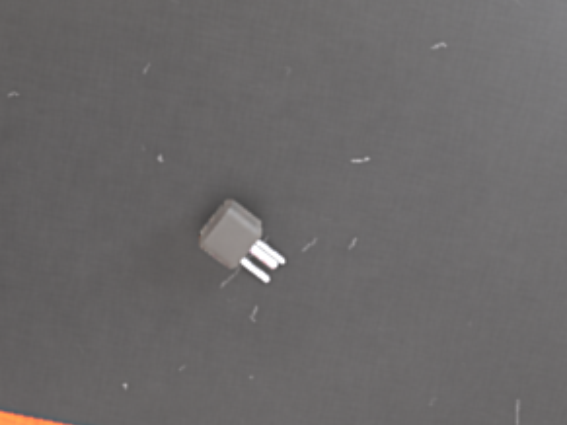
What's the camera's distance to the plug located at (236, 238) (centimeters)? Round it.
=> Approx. 43 centimeters
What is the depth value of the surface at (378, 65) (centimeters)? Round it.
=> Approx. 44 centimeters
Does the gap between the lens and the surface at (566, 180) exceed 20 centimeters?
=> Yes
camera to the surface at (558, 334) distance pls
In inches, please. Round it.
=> Approx. 19 inches
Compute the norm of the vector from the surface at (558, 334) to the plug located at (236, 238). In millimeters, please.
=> Approx. 190 millimeters
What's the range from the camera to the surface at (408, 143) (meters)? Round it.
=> Approx. 0.45 meters
